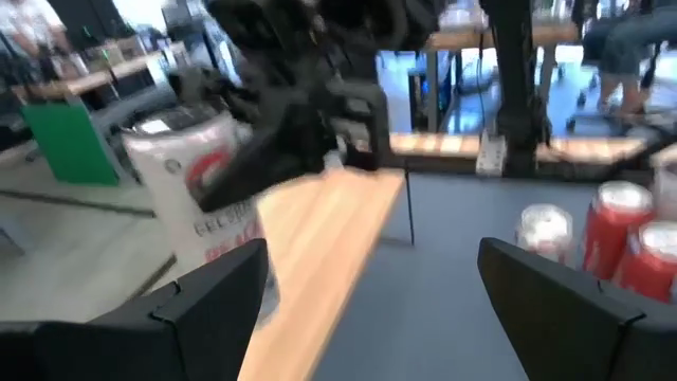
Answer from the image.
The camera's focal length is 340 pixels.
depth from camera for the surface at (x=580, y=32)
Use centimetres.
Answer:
Around 160 centimeters.
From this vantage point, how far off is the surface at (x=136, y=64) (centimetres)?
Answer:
About 305 centimeters from the camera.
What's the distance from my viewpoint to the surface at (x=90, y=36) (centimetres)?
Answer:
Maybe 300 centimeters.
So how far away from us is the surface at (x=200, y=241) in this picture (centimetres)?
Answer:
Looks like 20 centimeters.
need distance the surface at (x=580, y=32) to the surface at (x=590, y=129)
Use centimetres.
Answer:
Around 101 centimeters, point to point.
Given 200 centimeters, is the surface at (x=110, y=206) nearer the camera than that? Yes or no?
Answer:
No
